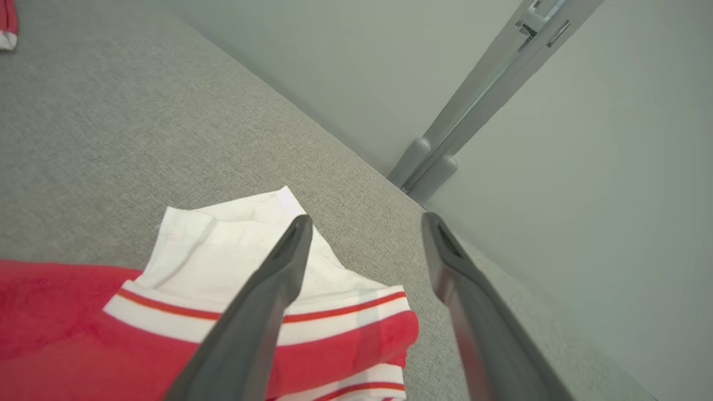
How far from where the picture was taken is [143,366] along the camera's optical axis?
0.382ft

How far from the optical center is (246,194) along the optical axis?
8.41 inches

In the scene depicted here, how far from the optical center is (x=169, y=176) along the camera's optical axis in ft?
0.648

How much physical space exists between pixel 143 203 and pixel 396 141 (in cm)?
47.5

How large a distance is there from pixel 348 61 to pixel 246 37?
277mm

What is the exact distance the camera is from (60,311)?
127 millimetres

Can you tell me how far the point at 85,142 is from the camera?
0.616ft

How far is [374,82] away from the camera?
0.521 meters

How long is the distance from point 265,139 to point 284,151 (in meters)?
0.021

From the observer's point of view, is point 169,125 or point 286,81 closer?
point 169,125

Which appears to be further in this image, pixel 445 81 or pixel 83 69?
pixel 445 81

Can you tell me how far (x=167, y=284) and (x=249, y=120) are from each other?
0.165m

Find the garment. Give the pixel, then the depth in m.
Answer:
[234,251], 0.167 m

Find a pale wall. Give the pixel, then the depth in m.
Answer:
(390, 67), 0.488 m

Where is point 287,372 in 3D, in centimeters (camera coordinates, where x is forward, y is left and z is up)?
(13.4, 3.4, -8.5)

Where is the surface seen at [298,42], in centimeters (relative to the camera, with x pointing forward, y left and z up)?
(55.5, 11.7, 32.2)

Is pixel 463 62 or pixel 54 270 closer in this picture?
pixel 54 270

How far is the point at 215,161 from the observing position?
21.9 cm

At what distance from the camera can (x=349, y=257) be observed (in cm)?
21.9
